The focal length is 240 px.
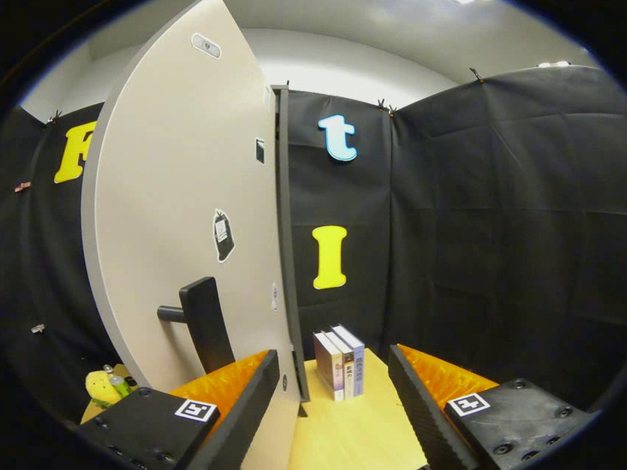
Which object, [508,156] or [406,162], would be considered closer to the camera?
[508,156]

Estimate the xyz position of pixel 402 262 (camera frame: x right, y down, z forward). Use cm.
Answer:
(41.6, 14.3, 108.0)

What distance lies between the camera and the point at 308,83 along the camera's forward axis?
103.1cm

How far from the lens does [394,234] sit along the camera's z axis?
1103 mm

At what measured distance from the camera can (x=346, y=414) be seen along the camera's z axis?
507 millimetres

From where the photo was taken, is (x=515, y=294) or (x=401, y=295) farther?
(x=401, y=295)

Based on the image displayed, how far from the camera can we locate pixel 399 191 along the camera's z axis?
43.52 inches

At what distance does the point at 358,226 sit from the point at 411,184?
1.099 feet

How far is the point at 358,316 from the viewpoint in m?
1.075

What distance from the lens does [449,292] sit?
0.849 m

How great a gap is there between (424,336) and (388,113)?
1301 millimetres

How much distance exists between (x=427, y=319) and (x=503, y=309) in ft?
1.262

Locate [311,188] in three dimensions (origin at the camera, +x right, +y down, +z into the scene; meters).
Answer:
(-0.011, -0.222, 0.998)

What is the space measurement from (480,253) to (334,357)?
2.135 feet

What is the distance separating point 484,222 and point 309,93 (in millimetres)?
984

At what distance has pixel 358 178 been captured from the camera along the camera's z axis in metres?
1.062

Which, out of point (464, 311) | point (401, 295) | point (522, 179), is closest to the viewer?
point (522, 179)

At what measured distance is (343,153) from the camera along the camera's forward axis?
3.387ft

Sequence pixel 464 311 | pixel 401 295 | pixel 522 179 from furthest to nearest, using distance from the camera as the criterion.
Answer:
pixel 401 295 → pixel 464 311 → pixel 522 179

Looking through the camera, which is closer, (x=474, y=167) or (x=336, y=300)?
(x=474, y=167)

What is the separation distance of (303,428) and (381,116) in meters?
1.516

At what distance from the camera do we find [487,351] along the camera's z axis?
0.644 metres

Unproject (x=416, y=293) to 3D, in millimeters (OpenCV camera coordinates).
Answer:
(472, 304, 1017)
